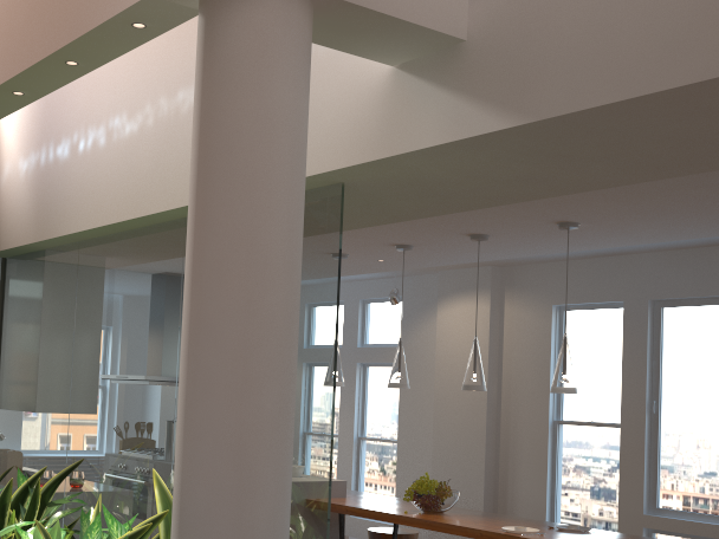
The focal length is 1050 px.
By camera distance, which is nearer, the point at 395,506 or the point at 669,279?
the point at 395,506

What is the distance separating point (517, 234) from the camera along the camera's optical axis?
665 centimetres

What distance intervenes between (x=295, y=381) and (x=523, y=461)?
6625 millimetres

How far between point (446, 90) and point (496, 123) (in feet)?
0.87

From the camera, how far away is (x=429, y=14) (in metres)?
3.22

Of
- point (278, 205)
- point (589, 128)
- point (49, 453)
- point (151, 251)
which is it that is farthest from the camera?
point (49, 453)

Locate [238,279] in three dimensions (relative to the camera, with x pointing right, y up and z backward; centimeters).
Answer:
(-32, -3, -278)

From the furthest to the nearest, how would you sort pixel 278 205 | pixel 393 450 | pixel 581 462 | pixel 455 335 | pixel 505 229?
pixel 393 450 → pixel 455 335 → pixel 581 462 → pixel 505 229 → pixel 278 205

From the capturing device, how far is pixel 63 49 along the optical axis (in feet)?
12.9

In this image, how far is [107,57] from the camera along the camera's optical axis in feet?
13.1

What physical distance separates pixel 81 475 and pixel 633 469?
4.60 metres

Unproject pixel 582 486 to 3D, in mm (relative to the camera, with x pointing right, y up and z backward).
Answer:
(1856, -1810, -8741)

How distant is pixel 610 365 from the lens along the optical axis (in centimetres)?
871

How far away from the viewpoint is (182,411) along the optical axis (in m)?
2.81

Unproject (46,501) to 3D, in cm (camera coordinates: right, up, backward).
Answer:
(-155, -115, -510)

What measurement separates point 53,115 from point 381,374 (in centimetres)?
576

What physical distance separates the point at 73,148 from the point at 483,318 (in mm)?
4865

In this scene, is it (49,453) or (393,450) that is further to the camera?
(393,450)

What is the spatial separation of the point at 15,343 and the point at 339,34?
3.97m

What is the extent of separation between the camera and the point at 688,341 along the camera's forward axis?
8.13 meters

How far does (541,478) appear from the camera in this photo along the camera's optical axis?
900 centimetres

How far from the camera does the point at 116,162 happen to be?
17.1 ft
